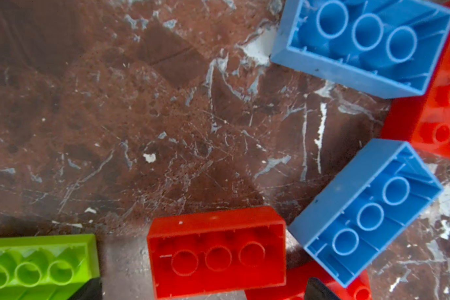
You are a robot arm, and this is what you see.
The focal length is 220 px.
**A stop to keep the upturned blue brick located at [366, 213] from being shoved away by the gripper should go on which side of the upturned blue brick located at [366, 213], right or left, in the camera's view? Format: JSON**
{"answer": "right"}

**Suppose a toy car drives from the upturned blue brick located at [366, 213] straight to the photo's left side. Does it have to cross the middle of the photo? Format: JSON**
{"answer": "yes"}

**Dragging a cursor across the photo from the right edge to the left edge, which would it pass first, the upturned lime green brick located at [25, 272] or the upturned red brick located at [216, 252]? Format: JSON**
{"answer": "the upturned red brick"}

**If I put my fingers on the right side of the upturned lime green brick located at [25, 272], from the camera's view, are they between the upturned lime green brick located at [25, 272] and the upturned red brick located at [216, 252]? Format: JSON**
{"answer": "yes"}

**Pushing a blind up over this picture from the bottom, which disappears first: the upturned blue brick located at [366, 213] or the upturned lime green brick located at [25, 272]? Format: JSON**
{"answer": "the upturned lime green brick"}

